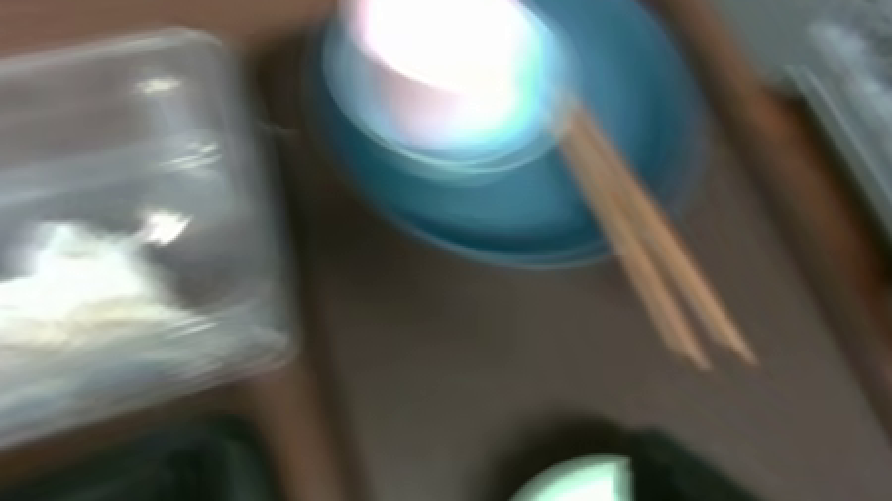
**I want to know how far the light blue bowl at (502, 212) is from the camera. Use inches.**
That's 14.7 inches.

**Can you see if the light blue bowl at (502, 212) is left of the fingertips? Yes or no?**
No.

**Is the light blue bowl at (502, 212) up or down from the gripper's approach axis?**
It's down in the gripper's frame.

